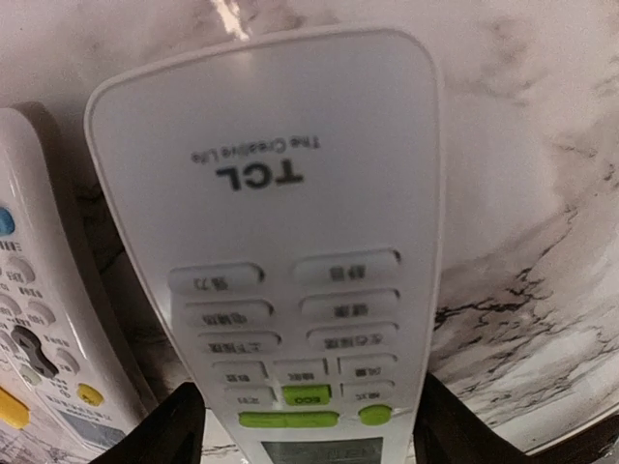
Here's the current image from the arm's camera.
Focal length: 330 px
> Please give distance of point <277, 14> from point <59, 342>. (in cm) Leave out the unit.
8.3
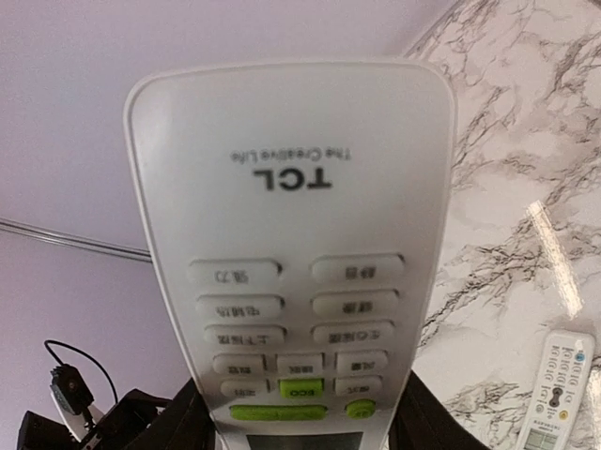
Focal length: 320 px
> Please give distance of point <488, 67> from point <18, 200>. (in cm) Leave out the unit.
110.0
